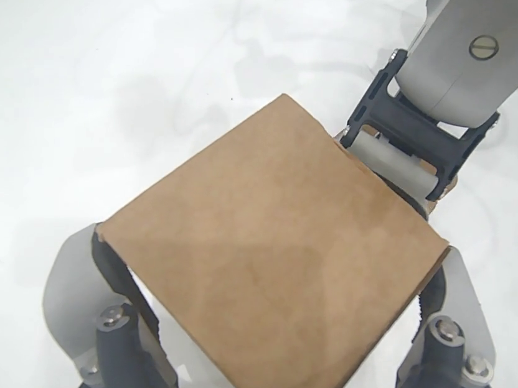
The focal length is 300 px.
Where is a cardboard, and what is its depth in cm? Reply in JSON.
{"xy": [285, 257], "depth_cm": 9.5}
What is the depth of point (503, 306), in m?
0.193
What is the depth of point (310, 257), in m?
0.096
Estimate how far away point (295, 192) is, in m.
0.101
